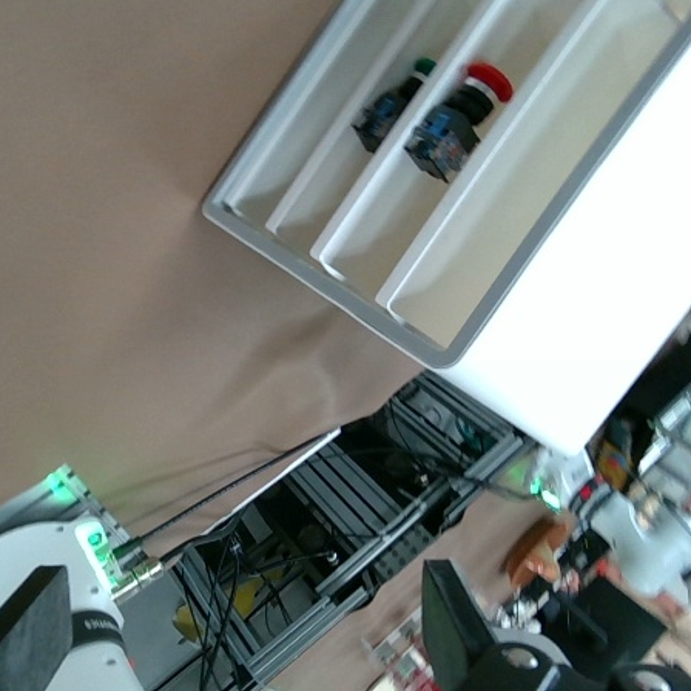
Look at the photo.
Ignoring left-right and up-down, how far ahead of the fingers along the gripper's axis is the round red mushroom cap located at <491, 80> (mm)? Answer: Approximately 263 mm.
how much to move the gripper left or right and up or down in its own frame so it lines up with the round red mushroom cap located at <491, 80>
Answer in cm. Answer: It's 15.0 cm to the right and 22.5 cm up.
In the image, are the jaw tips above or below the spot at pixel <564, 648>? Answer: In the image, the jaw tips are above the spot at pixel <564, 648>.
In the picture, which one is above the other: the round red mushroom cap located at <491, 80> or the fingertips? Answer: In the picture, the round red mushroom cap located at <491, 80> is above the fingertips.
